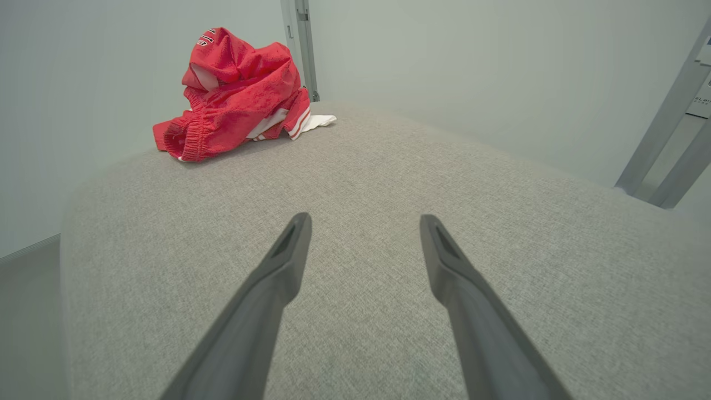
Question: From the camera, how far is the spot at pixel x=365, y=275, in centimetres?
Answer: approx. 19.4 cm

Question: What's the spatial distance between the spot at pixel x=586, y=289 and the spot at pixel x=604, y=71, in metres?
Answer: approx. 0.473 m

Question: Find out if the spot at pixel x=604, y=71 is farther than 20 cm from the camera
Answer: yep

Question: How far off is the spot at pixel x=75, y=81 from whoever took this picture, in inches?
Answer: approx. 23.1 in

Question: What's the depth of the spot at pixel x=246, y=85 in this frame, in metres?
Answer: approx. 0.357 m

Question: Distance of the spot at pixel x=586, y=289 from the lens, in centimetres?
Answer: approx. 17.6 cm

